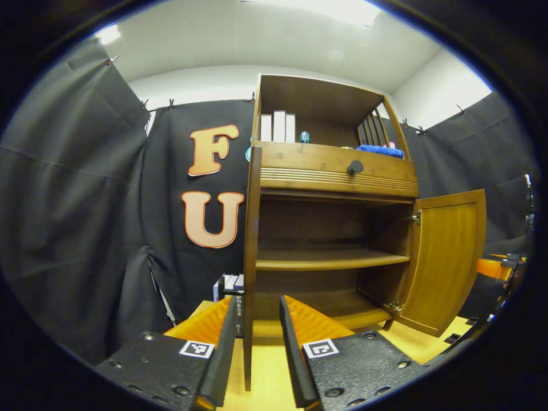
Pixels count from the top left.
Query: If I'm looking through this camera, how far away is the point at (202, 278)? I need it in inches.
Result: I'd say 34.6 in.
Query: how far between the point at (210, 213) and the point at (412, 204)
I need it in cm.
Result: 88.9 cm or so.
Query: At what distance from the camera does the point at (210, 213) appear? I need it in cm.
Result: The depth is 87.5 cm.
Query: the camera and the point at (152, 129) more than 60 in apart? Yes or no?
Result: No.
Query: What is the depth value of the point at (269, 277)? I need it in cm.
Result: Depth: 80.7 cm.
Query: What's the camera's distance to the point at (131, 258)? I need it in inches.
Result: Estimated at 26.4 in.
